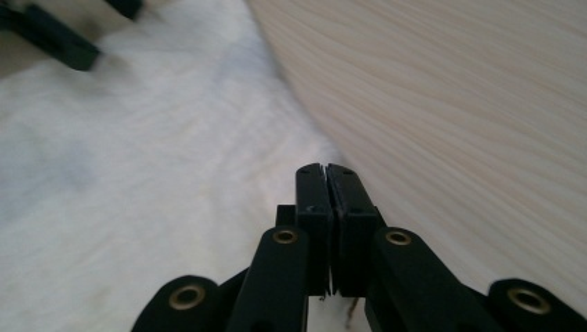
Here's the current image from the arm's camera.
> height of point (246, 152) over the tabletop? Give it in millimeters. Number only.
0
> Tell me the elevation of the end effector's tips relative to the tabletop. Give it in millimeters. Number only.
43
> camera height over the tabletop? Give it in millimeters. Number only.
143
